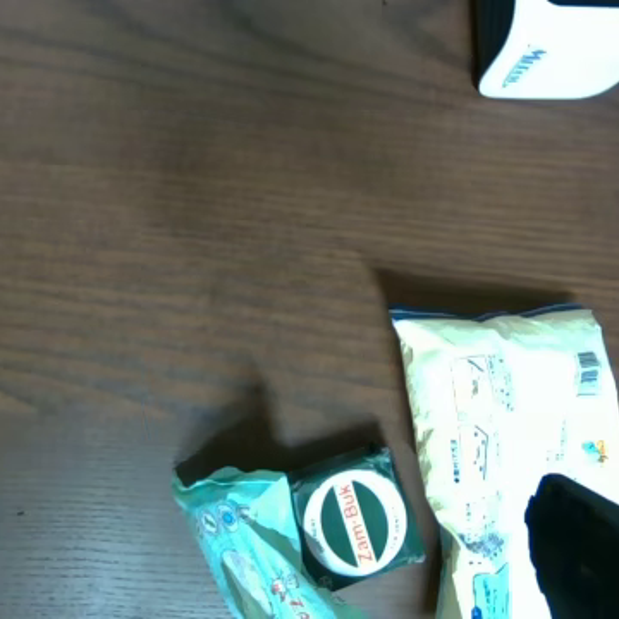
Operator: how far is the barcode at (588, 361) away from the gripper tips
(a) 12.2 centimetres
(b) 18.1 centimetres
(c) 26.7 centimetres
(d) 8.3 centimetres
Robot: c
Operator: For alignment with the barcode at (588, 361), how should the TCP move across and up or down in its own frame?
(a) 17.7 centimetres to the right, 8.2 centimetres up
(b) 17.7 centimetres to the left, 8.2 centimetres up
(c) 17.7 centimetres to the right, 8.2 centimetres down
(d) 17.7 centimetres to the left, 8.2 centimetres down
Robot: c
